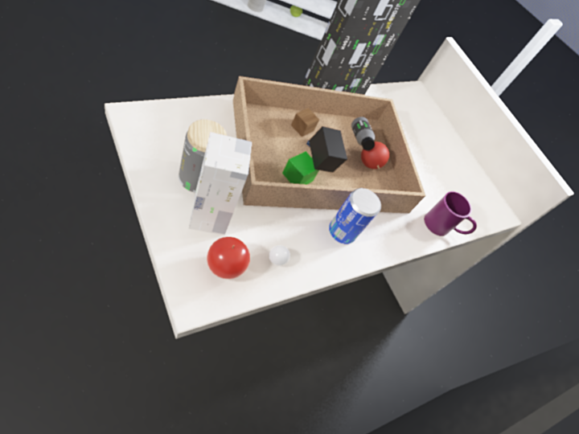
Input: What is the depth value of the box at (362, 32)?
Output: The box at (362, 32) appears at a camera distance of 101.8 cm.
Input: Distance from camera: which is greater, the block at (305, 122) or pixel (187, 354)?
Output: Of the block at (305, 122) and pixel (187, 354), the one farther from the camera is pixel (187, 354).
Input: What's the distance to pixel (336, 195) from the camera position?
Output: The range from the camera to pixel (336, 195) is 97.0 cm.
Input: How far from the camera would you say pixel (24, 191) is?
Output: The camera is separated from pixel (24, 191) by 149.9 cm.
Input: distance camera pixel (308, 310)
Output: The distance from the camera to pixel (308, 310) is 157.5 cm.
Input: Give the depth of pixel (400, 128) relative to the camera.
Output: From where the picture was taken, pixel (400, 128) is about 112.0 cm away.
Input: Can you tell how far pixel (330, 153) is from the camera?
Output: The depth of pixel (330, 153) is 94.7 cm.
